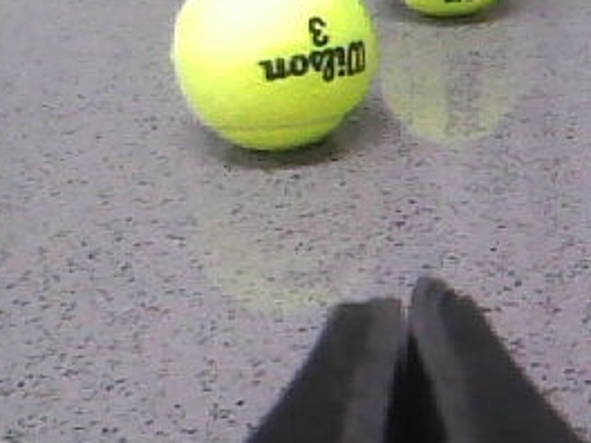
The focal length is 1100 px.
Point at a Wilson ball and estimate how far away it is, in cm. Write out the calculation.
Position in the image: (271, 52)
Opposite edges: (171, 51), (377, 51)
Apparent size = 377 - 171 = 206 px
Physical size: about 6.8 cm
Depth = focal length * physical size / apparent size = 1100 * 6.8 / 206 = 36.3 cm
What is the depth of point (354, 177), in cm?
36.0
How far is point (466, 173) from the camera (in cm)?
36.1
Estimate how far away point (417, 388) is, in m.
0.106
